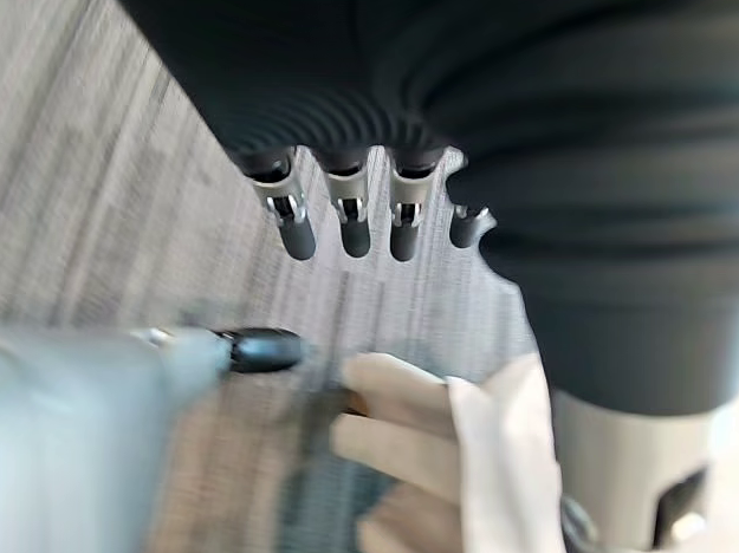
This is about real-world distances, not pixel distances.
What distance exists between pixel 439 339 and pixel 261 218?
1.186 ft

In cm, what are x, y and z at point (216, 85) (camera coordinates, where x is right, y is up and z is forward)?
(-3.0, 3.8, 7.3)

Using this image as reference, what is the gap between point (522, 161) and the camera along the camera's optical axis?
56 mm

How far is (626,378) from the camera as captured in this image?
59 mm

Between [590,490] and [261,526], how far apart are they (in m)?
0.59

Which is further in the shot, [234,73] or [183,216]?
[183,216]

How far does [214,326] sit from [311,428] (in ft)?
0.70

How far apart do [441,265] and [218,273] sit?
371mm

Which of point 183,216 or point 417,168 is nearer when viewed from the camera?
point 417,168

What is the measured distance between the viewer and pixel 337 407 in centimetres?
56.8

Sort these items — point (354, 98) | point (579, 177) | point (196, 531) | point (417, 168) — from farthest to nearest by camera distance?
point (196, 531) > point (417, 168) > point (354, 98) > point (579, 177)

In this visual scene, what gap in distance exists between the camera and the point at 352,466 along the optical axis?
22.26 inches

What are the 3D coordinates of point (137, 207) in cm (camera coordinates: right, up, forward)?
(-33.2, 9.9, 52.5)

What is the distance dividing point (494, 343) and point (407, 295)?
0.631 feet

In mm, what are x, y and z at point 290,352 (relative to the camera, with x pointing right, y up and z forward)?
(-119, -115, 539)

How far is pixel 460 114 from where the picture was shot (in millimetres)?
60

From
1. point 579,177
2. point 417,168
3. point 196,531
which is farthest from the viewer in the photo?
point 196,531

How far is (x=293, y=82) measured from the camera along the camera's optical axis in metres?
0.07

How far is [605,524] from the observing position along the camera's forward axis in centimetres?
7.0

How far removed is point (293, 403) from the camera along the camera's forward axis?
549mm

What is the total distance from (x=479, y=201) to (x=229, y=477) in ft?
1.91

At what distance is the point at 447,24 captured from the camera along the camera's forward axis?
0.05 m

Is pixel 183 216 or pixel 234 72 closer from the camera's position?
pixel 234 72
